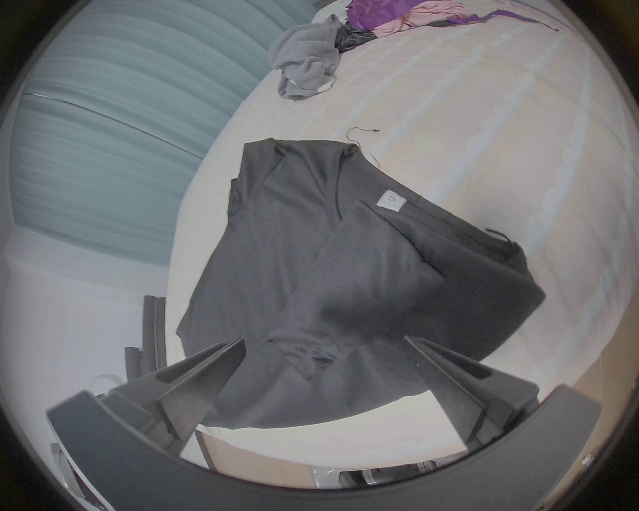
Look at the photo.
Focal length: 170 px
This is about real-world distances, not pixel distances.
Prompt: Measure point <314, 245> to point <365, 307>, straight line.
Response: Approx. 8.0 centimeters.

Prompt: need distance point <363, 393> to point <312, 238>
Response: Approx. 14.8 centimeters.

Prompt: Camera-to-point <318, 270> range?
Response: Approx. 15.9 centimeters.

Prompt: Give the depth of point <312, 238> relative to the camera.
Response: Approx. 17.7 centimeters.

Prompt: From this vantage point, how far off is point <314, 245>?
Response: Approx. 17.3 centimeters.

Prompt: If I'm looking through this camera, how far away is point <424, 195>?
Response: Approx. 12.2 centimeters.

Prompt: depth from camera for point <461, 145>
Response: Approx. 10.5 centimeters.

